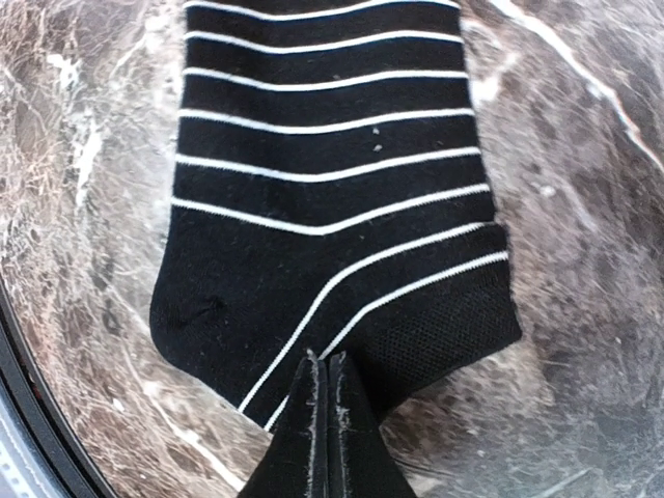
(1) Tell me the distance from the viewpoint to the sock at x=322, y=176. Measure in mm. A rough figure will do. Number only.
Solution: 88
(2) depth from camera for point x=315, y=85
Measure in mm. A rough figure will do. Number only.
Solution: 87
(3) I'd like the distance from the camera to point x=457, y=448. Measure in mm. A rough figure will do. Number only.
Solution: 89
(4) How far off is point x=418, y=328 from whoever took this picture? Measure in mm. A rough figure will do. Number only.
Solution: 83
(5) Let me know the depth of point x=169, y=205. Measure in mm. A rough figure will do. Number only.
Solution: 99
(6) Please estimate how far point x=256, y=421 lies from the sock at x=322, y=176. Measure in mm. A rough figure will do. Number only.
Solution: 72
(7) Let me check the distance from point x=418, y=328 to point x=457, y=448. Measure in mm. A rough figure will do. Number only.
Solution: 43
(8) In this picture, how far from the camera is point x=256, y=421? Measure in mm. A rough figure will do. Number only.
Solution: 95
